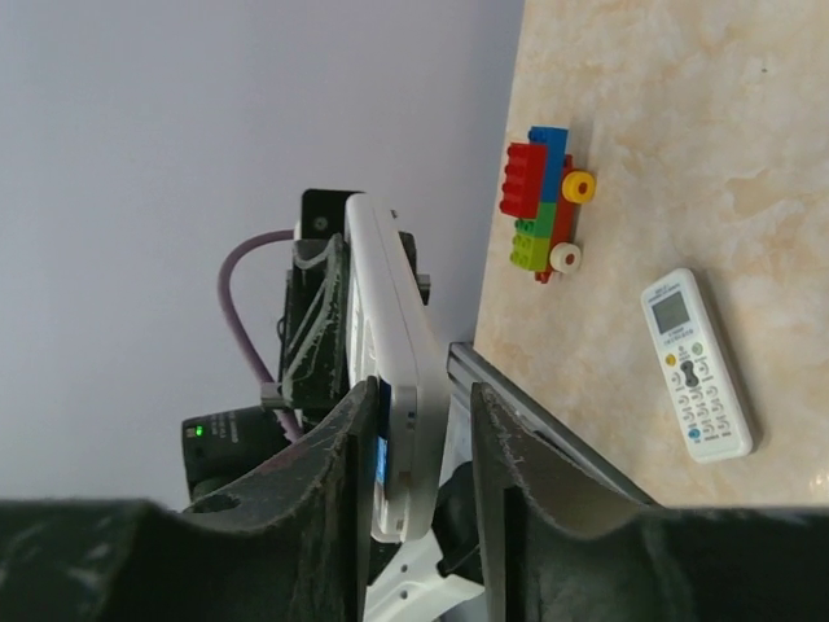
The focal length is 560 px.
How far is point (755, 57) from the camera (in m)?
0.359
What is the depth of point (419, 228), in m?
0.691
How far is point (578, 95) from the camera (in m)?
0.520
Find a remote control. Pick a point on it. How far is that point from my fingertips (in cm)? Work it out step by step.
Where the fingertips would meet: at (427, 392), depth ~ 14.9 cm
Remote control: at (683, 336), depth ~ 39.0 cm
Ahead = object depth - fingertip depth = 39.0 - 14.9 = 24.1 cm
Right of the fingertips ~ 17.2 cm
Down from the fingertips ~ -0.5 cm
Straight-line distance = sqrt(ahead**2 + right**2 + down**2) = sqrt(24.1**2 + 17.2**2 + (-0.5)**2) = 29.6 cm
